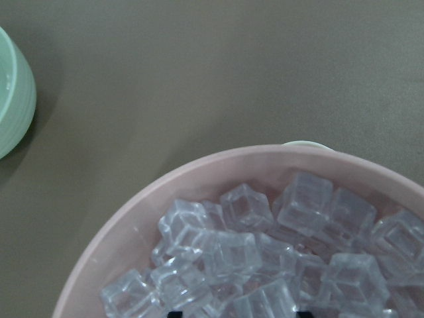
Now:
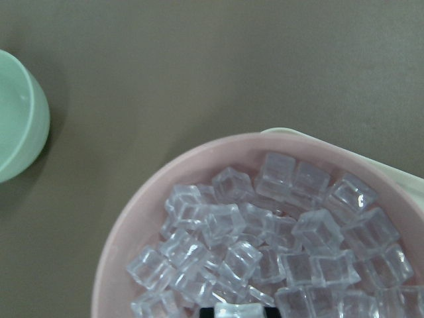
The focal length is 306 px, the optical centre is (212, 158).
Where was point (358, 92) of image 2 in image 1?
[402, 108]
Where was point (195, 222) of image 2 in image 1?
[195, 251]
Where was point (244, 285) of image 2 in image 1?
out of view
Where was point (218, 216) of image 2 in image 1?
[227, 247]
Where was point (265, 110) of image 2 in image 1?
[289, 119]
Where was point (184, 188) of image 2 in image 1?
[187, 205]
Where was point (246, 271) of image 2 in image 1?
out of view
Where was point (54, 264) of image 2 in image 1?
[21, 275]
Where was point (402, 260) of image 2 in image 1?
out of view
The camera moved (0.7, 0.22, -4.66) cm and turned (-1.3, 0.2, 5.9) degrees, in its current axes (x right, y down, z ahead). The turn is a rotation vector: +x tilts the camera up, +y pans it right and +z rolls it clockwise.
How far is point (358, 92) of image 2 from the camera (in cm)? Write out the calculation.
Match in image 1: (402, 108)
Lens distortion: small
Without the rotation = (402, 108) rotated by (1.3, -0.2, -5.9) degrees = (395, 82)
Parallax in x = 395 - 358 = 37 px
Pixels from centre = 395 - 212 = 183 px
Depth = (focal length * move right - pixels from centre * move ahead) / parallax = (306 * 0.7 - 183 * (-4.66)) / 37 = (214.2 - (-852.78)) / 37 = 1066.98 / 37 = 28.8 cm
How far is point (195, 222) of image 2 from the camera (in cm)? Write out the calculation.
Match in image 1: (195, 251)
Lens distortion: small
Without the rotation = (195, 251) rotated by (1.3, -0.2, -5.9) degrees = (203, 245)
Parallax in y = 245 - 222 = 23 px
Pixels from centre = 245 - 158 = 87 px
Depth = (focal length * move down - pixels from centre * move ahead) / parallax = (306 * 0.22 - 87 * (-4.66)) / 23 = (67.32 - (-405.42)) / 23 = 472.74 / 23 = 20.6 cm
